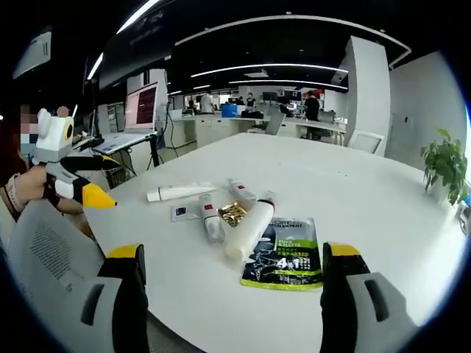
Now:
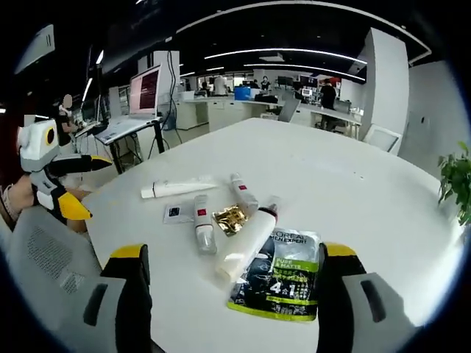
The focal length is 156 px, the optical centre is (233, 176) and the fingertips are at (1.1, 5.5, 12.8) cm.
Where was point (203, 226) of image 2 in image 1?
[211, 218]
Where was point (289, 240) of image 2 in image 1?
[287, 225]
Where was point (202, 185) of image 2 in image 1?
[204, 189]
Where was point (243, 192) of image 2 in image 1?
[242, 190]
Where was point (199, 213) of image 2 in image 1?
[206, 208]
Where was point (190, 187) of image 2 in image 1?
[192, 190]
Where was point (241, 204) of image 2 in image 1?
[241, 200]
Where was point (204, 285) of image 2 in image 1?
[216, 267]
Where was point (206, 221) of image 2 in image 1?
[213, 214]
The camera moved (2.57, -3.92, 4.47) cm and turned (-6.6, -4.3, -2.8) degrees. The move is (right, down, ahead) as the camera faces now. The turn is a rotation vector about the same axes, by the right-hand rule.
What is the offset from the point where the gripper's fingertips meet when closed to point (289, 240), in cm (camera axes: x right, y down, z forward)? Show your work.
Match in image 1: (287, 225)
Lens distortion: too large to triangulate
Depth by eye ≈ 23.4 cm
Right of the camera ≈ 9.4 cm
Down from the camera ≈ 10.7 cm
Offset = (right, down, depth) − fingertips = (9.4, 10.7, 23.4) − (1.1, 5.5, 12.8) = (8.3, 5.2, 10.6) cm
Would closing now pinch that exact spot? no
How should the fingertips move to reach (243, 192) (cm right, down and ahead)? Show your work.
Match in image 1: (242, 190)
Lens distortion: small
Corrected for the turn = (242, 190) rotated by (6.6, 4.3, 2.8) degrees = (254, 173)
Disparity in y = 173 − 192 = -19 px
Pixels from centre = 173 − 176 = -3 px
Depth = (focal length × move down − pixels from centre × move ahead) / disparity = (156 × (-3.92) − (-3) × 4.47) / (-19) = (-611.52 − (-13.41)) / (-19) = -598.11 / (-19) = 31.5 cm
Right of the camera = (x − centre x) × depth / focal length = (243 − 233) × 31.5 / 156 = 2.0 cm
Down from the camera = (y − centre y) × depth / focal length = (192 − 176) × 31.5 / 156 = 3.2 cm
Offset = (right, down, depth) − fingertips = (2.0, 3.2, 31.5) − (1.1, 5.5, 12.8) = (0.9, -2.3, 18.7) cm
Would closing now pinch that exact spot? no
